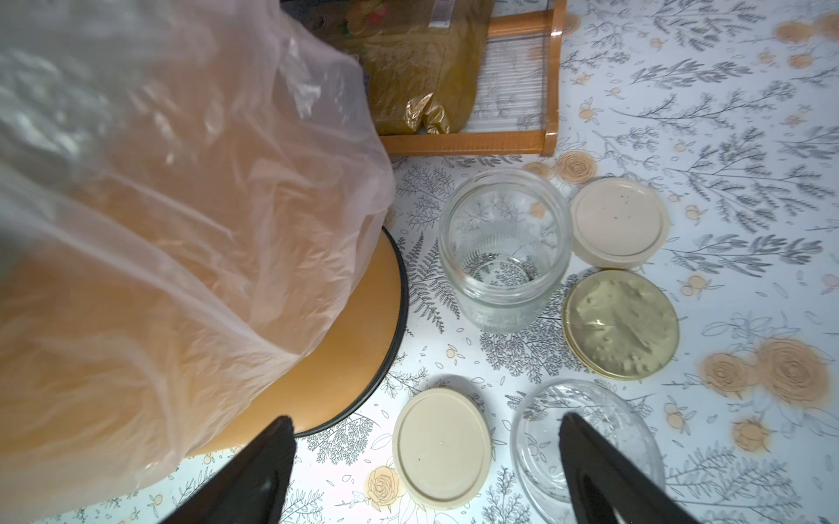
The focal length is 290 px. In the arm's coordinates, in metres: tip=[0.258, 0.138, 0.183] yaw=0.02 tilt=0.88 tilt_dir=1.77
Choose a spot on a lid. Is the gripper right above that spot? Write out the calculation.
Lid: pixel (441, 433)
Going straight down, the gripper lands at: (466, 410)
Gap right in the picture ≈ -0.021 m
Gap up in the picture ≈ -0.017 m
Picture right, in the arm's axes = (cos(yaw), sin(yaw)) = (cos(0.02), sin(0.02)) = (1.000, 0.020)
Picture up, in the arm's axes = (-sin(yaw), cos(yaw)) = (-0.020, 1.000)
Move = gap right × picture right + gap up × picture up = -0.021 × (1.000, 0.020) + (-0.017) × (-0.020, 1.000) = (-0.021, -0.017) m
Goal = tip + move = (0.258, 0.138) + (-0.021, -0.017) = (0.237, 0.121) m
Distance to move = √((-0.021)² + (-0.017)²) = 0.027 m
Lined up (within 0.02 m)? 0.027 ≥ 0.02, so no
